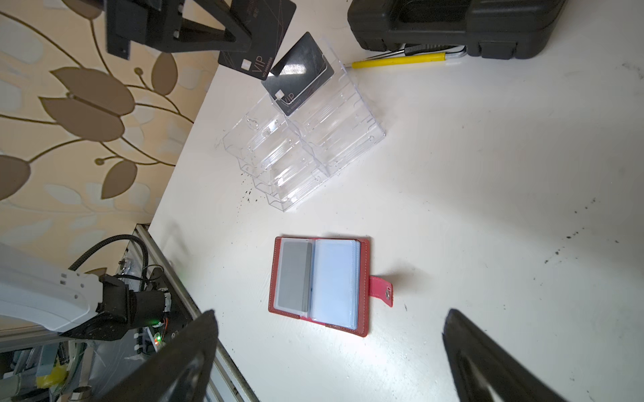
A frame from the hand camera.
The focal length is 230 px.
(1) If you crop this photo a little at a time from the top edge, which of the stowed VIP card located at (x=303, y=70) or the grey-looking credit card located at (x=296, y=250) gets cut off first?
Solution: the stowed VIP card
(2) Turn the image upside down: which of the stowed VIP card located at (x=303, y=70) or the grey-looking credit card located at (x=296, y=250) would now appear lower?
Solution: the stowed VIP card
